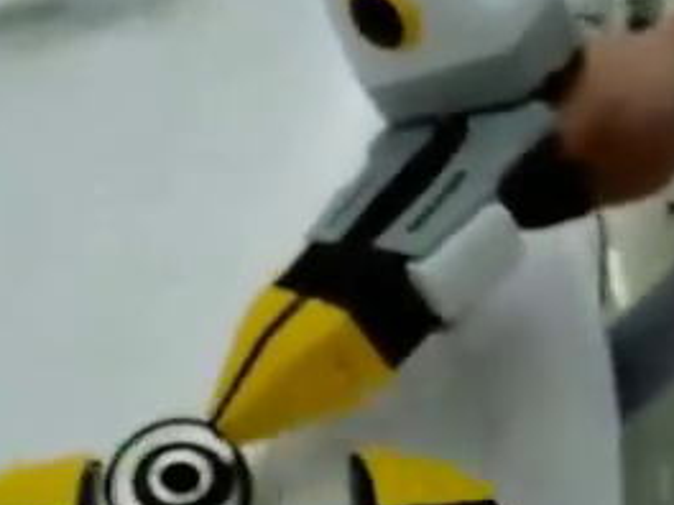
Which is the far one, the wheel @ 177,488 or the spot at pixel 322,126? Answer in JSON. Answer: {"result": "spot at pixel 322,126"}
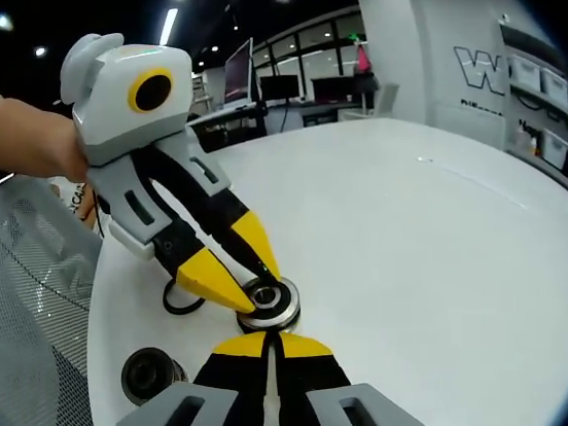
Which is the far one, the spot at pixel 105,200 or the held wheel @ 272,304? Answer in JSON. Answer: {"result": "held wheel @ 272,304"}
